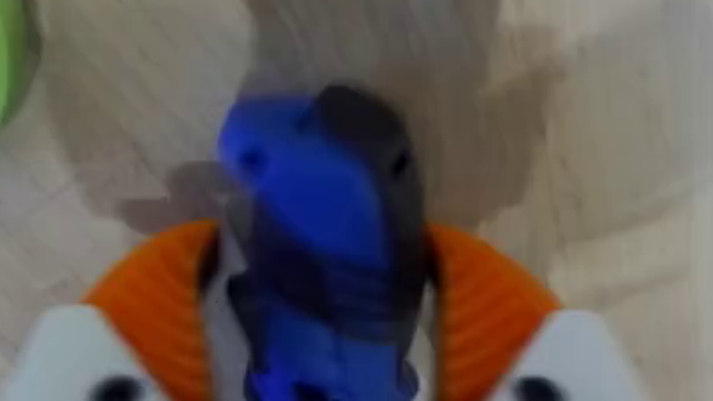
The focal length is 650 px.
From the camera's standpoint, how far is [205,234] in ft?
0.587

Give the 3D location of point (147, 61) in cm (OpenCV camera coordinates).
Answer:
(-5.1, -3.4, 15.8)

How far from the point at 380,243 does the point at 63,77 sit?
3.53 inches

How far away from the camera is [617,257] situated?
0.219m

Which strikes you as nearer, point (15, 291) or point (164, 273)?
point (164, 273)

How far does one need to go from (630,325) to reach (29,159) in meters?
0.207

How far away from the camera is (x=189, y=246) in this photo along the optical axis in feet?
0.563

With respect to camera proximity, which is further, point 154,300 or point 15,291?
point 15,291

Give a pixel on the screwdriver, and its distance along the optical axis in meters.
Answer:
(321,275), 0.174 meters

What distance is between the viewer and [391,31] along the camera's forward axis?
0.527ft

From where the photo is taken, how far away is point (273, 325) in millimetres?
184

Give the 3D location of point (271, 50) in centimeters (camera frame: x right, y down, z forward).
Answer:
(-2.1, -3.7, 16.0)

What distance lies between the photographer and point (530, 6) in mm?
161

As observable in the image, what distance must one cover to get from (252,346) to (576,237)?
4.21 inches

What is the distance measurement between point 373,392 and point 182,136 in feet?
0.305

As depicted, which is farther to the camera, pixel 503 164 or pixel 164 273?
pixel 503 164

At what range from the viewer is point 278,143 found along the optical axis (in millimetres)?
163

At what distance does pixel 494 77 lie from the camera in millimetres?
172
